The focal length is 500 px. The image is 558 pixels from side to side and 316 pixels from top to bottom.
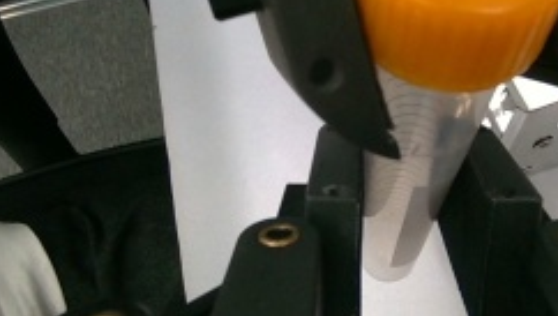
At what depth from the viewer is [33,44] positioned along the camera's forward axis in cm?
122.7

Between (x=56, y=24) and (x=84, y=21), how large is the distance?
2.68 inches

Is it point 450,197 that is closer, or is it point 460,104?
point 460,104

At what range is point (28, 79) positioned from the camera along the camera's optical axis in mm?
461

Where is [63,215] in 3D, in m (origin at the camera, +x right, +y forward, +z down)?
(-0.153, 0.392, 0.040)

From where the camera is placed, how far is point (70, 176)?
48.2cm

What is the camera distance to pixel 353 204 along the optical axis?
0.239 feet

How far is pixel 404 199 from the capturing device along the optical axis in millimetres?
83

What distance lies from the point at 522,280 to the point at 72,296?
337mm

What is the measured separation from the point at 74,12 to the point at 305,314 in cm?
133.6

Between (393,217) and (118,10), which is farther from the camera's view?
(118,10)

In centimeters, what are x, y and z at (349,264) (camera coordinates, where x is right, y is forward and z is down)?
(1.1, 7.4, 1.5)

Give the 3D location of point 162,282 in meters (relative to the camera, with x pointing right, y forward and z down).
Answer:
(-0.076, 0.359, 0.083)

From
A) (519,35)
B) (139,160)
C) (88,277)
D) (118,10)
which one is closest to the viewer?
(519,35)

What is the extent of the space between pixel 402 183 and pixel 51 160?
1.727ft

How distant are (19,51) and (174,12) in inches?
42.51

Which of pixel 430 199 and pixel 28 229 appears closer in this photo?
pixel 430 199

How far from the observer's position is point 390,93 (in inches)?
2.49

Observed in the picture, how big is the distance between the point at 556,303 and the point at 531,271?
10 mm

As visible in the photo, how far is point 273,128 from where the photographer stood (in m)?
0.257

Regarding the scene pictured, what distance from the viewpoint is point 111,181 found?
0.448 metres

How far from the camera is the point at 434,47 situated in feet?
0.149

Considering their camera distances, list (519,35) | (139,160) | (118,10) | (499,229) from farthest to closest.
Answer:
(118,10) > (139,160) > (499,229) > (519,35)
